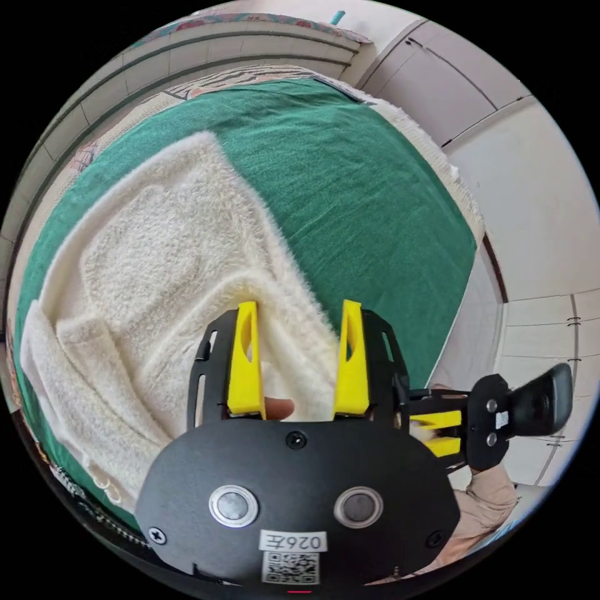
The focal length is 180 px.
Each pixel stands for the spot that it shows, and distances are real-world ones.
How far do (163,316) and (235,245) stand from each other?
0.093 m

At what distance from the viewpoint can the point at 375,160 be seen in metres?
0.237

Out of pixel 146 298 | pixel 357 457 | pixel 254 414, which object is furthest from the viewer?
pixel 146 298

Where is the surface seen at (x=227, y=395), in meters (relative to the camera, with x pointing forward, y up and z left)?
(0.066, -0.038, 0.032)

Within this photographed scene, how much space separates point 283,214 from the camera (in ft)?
0.579

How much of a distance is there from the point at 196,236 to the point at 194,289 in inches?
1.91

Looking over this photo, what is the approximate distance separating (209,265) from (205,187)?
84 millimetres

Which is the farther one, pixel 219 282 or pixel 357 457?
pixel 219 282

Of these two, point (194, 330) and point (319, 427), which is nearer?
point (319, 427)

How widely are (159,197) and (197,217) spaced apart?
2.34 inches

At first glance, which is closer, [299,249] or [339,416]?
[339,416]

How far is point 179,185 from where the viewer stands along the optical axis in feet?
0.429

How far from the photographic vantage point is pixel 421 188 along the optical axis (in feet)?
0.893

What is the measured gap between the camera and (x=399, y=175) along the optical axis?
253 millimetres

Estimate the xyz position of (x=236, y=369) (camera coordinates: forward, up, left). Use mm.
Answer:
(76, -29, 31)

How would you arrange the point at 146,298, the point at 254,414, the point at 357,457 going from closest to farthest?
the point at 357,457 < the point at 254,414 < the point at 146,298

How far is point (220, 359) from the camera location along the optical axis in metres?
0.080

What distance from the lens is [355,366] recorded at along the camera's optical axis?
7.8 cm

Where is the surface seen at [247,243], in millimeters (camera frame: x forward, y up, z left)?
(146, 56, 49)

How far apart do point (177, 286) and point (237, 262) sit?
2.35 inches

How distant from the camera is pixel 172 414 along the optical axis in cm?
12.1

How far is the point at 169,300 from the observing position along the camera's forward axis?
132mm
